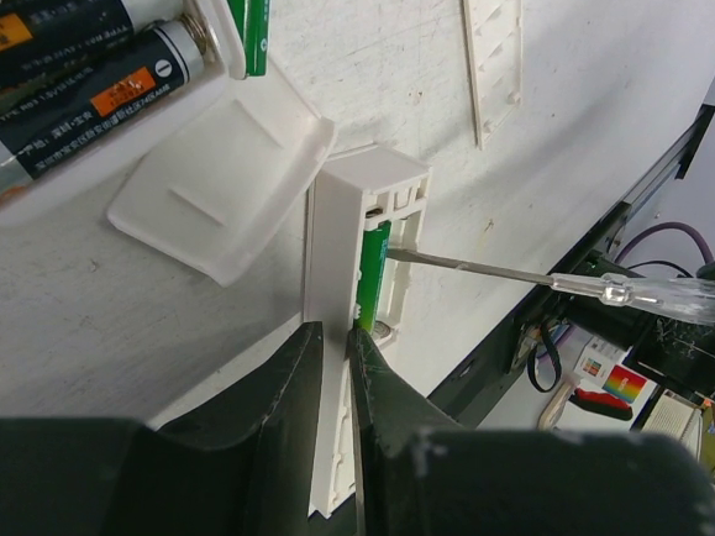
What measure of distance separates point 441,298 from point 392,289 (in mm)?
76

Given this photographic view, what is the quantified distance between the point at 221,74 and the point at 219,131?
22 millimetres

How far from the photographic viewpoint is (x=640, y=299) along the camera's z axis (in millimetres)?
144

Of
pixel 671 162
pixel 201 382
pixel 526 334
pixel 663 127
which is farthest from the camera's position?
pixel 671 162

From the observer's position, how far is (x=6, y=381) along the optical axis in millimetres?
95

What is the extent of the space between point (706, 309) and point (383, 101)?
112mm

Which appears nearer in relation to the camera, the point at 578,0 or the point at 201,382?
the point at 201,382

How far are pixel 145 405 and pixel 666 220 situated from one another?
713 millimetres

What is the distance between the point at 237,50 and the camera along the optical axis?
83mm

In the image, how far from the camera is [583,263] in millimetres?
402

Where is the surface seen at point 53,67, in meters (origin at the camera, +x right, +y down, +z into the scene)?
(-0.042, -0.028, 0.067)

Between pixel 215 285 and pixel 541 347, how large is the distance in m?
0.375

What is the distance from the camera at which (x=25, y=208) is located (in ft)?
0.232

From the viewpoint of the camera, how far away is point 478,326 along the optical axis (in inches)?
12.00

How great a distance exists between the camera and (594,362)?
0.712m

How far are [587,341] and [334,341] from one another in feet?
2.189

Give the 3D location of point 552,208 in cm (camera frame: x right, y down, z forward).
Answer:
(12.2, -3.7, 30.5)

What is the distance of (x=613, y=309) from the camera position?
1.266ft

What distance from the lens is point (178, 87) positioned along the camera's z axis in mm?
81

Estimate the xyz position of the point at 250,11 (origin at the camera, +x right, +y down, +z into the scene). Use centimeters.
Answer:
(-1.9, -4.6, 8.8)

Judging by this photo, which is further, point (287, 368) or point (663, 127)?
point (663, 127)

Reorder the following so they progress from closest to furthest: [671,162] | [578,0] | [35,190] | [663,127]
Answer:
[35,190] < [578,0] < [663,127] < [671,162]

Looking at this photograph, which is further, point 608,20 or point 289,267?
point 608,20
